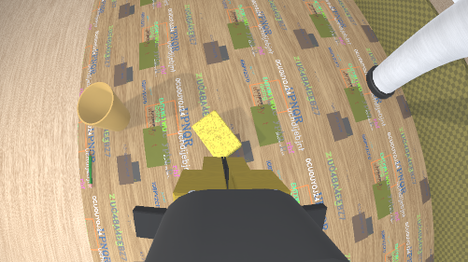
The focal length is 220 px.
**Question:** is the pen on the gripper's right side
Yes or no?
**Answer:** No.

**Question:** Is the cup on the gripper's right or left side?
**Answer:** Left, I think.

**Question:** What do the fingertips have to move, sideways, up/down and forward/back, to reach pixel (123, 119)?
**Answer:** 0.193 m left, 0.022 m up and 0.261 m forward, relative to the hand.

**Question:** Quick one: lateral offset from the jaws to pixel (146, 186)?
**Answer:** Roughly 0.144 m left for pixel (146, 186).

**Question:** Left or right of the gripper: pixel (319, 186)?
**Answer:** The answer is right.

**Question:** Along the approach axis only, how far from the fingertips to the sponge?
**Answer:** About 0.231 m, forward only.

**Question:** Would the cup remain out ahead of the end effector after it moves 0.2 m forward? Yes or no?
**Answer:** Yes.

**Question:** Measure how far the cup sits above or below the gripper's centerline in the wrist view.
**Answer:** The cup is 0.052 m up.

